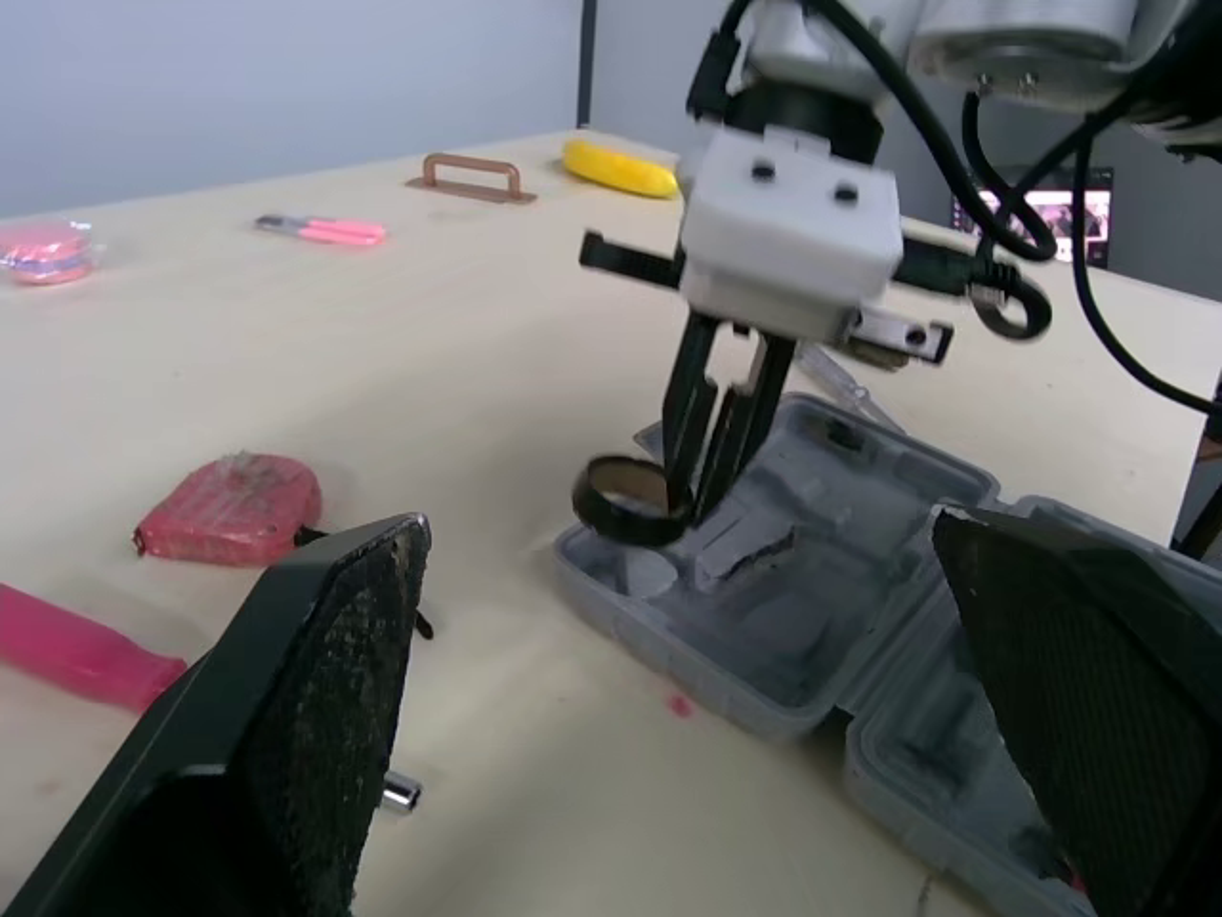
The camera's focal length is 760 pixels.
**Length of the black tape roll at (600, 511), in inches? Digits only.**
1.6

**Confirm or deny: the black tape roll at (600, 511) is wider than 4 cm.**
no

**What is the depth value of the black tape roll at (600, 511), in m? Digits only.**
0.255

